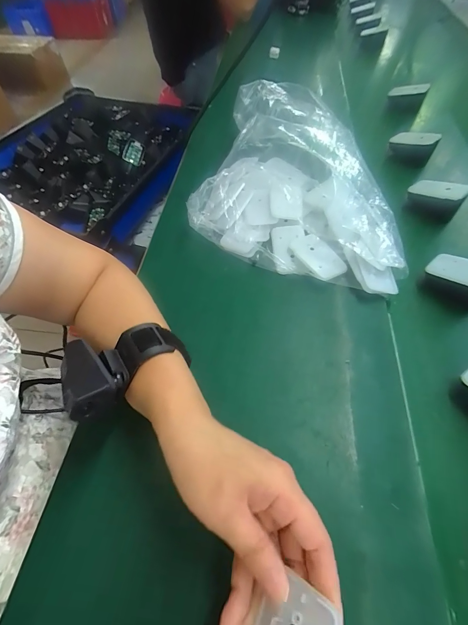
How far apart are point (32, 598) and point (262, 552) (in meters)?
0.183

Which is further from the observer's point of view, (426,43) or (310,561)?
(426,43)

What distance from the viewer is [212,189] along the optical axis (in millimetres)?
409

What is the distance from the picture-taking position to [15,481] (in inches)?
10.10

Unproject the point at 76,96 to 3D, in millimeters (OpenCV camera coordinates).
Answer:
(-438, -600, 846)

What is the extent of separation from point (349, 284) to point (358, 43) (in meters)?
0.857

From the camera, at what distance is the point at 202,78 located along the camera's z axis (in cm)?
96.0

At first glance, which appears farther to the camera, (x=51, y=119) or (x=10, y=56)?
(x=10, y=56)

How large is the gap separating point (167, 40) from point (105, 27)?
1744 millimetres

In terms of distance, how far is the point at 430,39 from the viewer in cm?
82.8

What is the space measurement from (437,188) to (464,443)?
31.8 cm

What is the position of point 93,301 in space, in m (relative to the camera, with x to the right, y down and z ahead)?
(-0.123, -0.009, 0.267)

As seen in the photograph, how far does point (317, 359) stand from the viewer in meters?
0.303

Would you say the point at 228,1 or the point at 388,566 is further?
the point at 228,1

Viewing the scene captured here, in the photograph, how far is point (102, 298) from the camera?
27.0 cm

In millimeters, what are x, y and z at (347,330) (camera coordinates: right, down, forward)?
(119, 19, 319)

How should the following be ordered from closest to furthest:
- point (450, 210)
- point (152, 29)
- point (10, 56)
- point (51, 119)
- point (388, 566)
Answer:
1. point (388, 566)
2. point (450, 210)
3. point (51, 119)
4. point (152, 29)
5. point (10, 56)

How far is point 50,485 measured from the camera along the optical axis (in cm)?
27.2

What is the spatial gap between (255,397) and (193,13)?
1.075 metres

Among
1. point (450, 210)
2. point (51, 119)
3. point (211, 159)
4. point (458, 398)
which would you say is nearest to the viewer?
point (458, 398)

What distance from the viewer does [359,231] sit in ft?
1.116

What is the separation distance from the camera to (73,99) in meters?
0.846

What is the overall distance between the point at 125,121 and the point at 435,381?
0.932 meters
